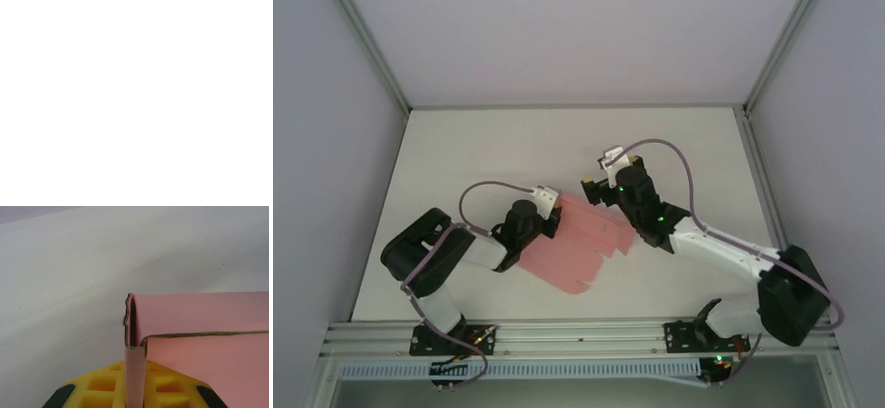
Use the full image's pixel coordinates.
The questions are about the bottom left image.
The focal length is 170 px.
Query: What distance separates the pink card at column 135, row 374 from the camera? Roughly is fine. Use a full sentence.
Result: The image puts the pink card at column 135, row 374 at a depth of 0.06 m.
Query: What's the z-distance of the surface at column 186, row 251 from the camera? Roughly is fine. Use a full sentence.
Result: The distance from the camera to the surface at column 186, row 251 comes out to 0.27 m.
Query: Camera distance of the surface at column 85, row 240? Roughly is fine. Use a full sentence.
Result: Along the camera's viewing axis, the surface at column 85, row 240 is 0.29 m out.
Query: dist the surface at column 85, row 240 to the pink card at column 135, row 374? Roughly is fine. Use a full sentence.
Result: Measured point to point, the surface at column 85, row 240 and the pink card at column 135, row 374 are 0.29 m apart.
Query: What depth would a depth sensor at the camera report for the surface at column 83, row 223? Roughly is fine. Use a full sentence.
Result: The surface at column 83, row 223 appears at a camera distance of 0.34 m.
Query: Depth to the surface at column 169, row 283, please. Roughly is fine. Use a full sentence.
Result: In camera coordinates, the surface at column 169, row 283 has a depth of 0.22 m.
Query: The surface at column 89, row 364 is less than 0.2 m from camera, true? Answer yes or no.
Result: yes
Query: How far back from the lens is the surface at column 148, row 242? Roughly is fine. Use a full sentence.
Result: Along the camera's viewing axis, the surface at column 148, row 242 is 0.29 m out.
